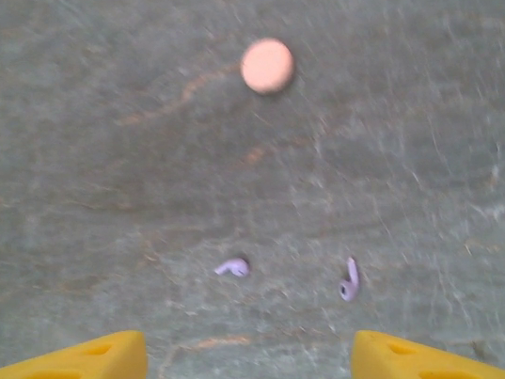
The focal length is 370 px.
Prompt: how far from the lilac earbud near (x=349, y=287) are the gripper tips right now
[centimeters] Leave out the unit.
Response: 21.7

